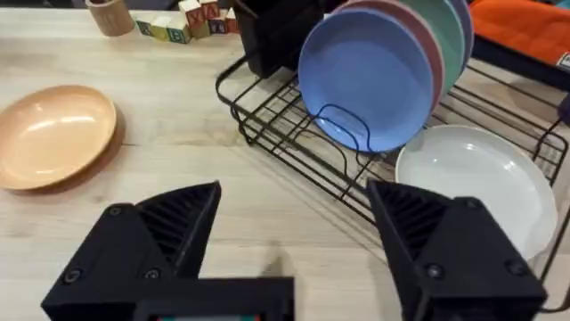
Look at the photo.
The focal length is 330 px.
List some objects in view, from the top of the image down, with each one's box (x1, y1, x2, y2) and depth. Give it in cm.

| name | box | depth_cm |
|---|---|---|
| green plate | [401, 0, 465, 93] | 38.2 |
| orange fabric bag | [470, 0, 570, 65] | 48.9 |
| black utensil holder | [235, 0, 323, 78] | 44.3 |
| pink plate | [335, 0, 445, 111] | 34.1 |
| blue plate | [449, 0, 475, 70] | 38.4 |
| wooden alphabet block | [225, 8, 239, 33] | 58.4 |
| blue plate | [298, 9, 434, 152] | 40.3 |
| wooden alphabet block | [134, 14, 155, 36] | 56.8 |
| wooden alphabet block | [151, 16, 172, 41] | 56.5 |
| wooden alphabet block | [167, 17, 191, 44] | 55.9 |
| wooden alphabet block | [208, 18, 227, 35] | 58.3 |
| wooden alphabet block | [190, 21, 210, 39] | 57.6 |
| black wire dish rack | [216, 51, 570, 282] | 48.8 |
| orange plate | [0, 86, 117, 190] | 46.9 |
| white plate | [395, 125, 558, 259] | 42.0 |

